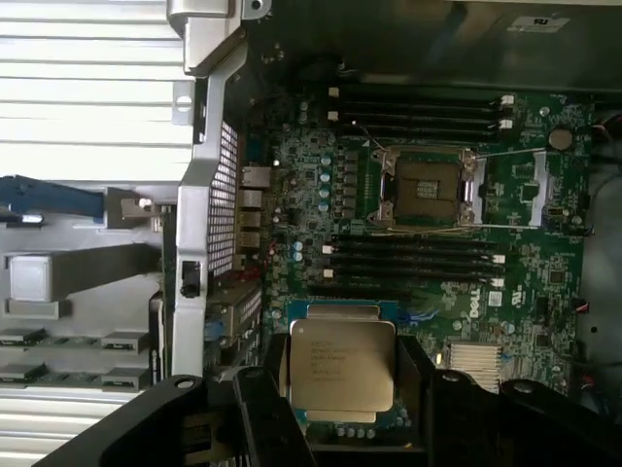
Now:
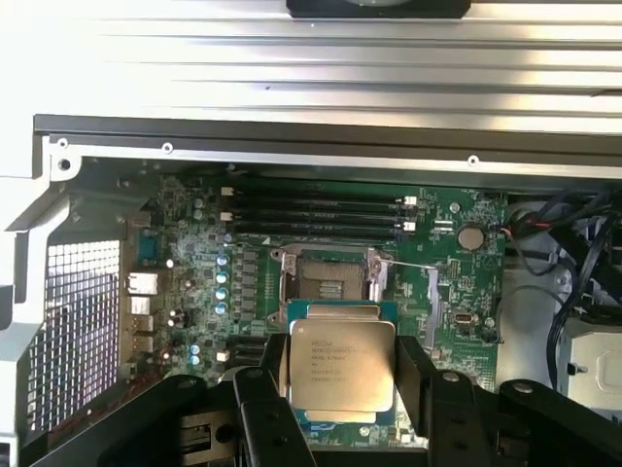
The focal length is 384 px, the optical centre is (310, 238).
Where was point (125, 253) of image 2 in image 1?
[240, 147]
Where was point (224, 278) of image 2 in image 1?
[327, 177]
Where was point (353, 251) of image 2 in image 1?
[448, 152]
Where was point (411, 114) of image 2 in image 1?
out of view
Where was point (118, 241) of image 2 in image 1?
[237, 134]
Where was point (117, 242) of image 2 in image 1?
[236, 134]
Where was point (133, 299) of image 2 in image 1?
[246, 192]
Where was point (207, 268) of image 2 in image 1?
[309, 169]
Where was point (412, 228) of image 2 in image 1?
[509, 125]
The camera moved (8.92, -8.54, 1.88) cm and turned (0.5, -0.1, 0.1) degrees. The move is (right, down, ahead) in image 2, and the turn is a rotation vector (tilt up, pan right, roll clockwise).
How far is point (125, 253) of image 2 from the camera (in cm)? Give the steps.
Same point in image 1: (240, 147)
Lens distortion: small
Without the rotation = (240, 147) rotated by (-0.5, 0.1, -0.1) degrees = (241, 151)
Parallax in x = 241 - 125 = 116 px
Pixels from centre = 241 - 310 = -69 px
Depth = (focal length * move right - pixels from centre * move ahead) / parallax = (384 * 8.92 - (-69) * 1.88) / 116 = (3425.28 - (-129.72)) / 116 = 3555 / 116 = 30.6 cm
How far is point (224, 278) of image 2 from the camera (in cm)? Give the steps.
Same point in image 1: (327, 177)
Lens distortion: small
Without the rotation = (327, 177) rotated by (-0.5, 0.1, -0.1) degrees = (328, 180)
Parallax in x = 328 - 224 = 104 px
Pixels from centre = 328 - 310 = 18 px
Depth = (focal length * move right - pixels from centre * move ahead) / parallax = (384 * 8.92 - 18 * 1.88) / 104 = (3425.28 - 33.84) / 104 = 3391.44 / 104 = 32.6 cm
